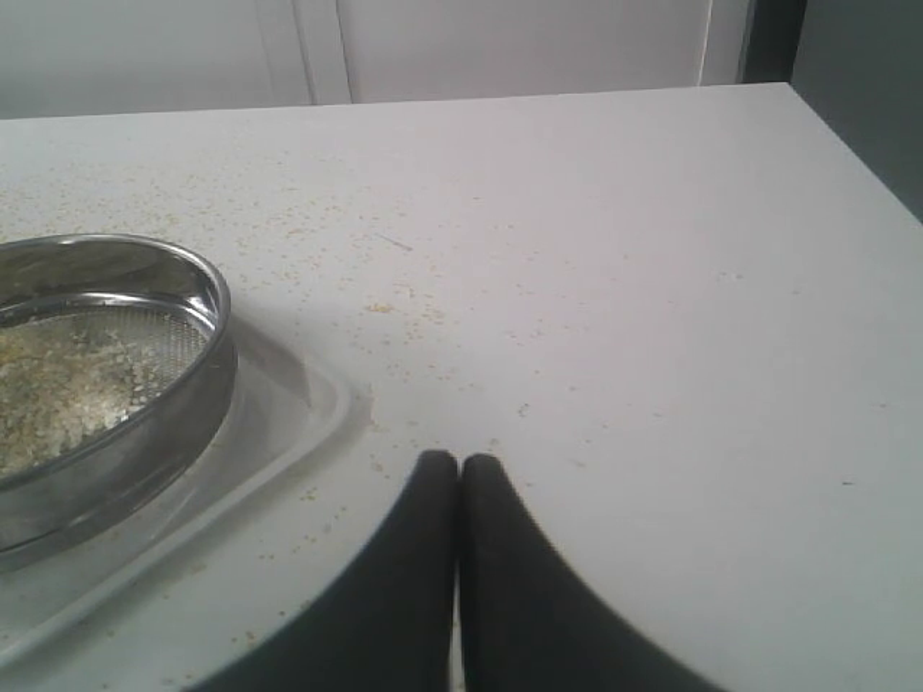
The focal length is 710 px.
[request] Horizontal alignment with the sieve at (180,397) requires moving which way, left or right?
[reply] left
[request] Relative to my fingertips, how far to the side is the tray at (290,411)?
[reply] left: 7.9 centimeters
[request] What's the lateral misalignment of the grains at (58,381) relative to the jaws?
[reply] left: 18.7 centimeters
[request] Along the gripper's pointing direction, would the sieve at (180,397) lie beyond a 20 centimeters advance? True or false?
[reply] false
